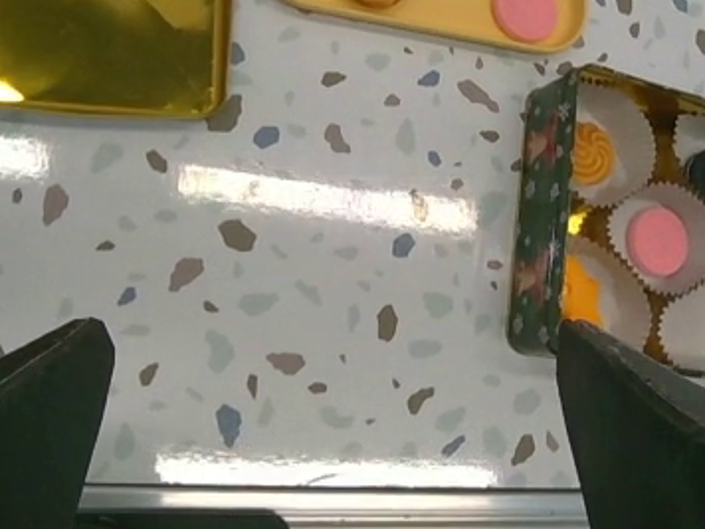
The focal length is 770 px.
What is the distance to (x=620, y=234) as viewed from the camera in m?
0.48

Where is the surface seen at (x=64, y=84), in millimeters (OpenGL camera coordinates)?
(-148, 93, -394)

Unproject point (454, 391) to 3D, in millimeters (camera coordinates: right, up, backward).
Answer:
(59, -73, -453)

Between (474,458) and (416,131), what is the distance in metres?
0.19

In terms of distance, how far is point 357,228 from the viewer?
0.44 m

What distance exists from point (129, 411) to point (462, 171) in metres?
0.23

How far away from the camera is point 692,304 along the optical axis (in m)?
0.48

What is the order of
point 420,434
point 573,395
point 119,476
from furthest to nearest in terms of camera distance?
1. point 420,434
2. point 119,476
3. point 573,395

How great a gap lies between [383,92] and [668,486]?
38.0cm

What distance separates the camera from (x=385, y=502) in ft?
1.43

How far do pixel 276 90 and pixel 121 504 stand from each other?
9.07 inches

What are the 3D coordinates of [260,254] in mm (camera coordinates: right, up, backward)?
(-50, 6, -422)

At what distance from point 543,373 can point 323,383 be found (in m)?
0.14

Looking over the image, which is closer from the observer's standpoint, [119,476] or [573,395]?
[573,395]

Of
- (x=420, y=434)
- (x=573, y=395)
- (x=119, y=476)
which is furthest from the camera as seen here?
(x=420, y=434)

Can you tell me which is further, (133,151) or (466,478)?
(466,478)

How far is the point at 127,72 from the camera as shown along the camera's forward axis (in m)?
0.40

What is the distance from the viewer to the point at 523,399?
1.532 ft

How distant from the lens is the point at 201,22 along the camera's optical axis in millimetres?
418

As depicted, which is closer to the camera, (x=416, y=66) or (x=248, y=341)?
(x=248, y=341)

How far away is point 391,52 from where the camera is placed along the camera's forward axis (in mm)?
456

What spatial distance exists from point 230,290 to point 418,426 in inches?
5.19

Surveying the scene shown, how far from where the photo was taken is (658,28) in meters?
0.52
